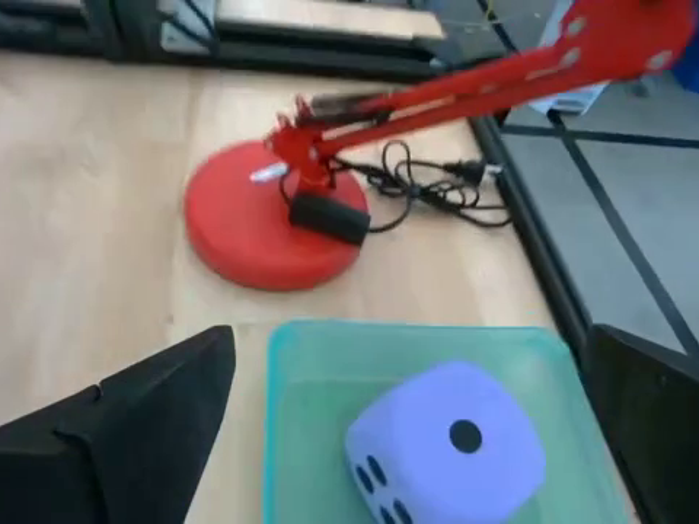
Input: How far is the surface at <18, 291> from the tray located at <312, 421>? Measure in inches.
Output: About 8.6 inches
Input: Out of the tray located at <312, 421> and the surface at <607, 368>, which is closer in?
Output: The surface at <607, 368>
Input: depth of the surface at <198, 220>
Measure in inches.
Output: About 13.9 inches
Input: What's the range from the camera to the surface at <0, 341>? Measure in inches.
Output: About 11.8 inches
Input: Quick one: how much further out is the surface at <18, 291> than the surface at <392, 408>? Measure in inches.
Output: About 3.8 inches
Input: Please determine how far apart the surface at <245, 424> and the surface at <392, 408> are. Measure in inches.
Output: About 4.4 inches
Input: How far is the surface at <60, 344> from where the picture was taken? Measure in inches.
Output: About 12.0 inches
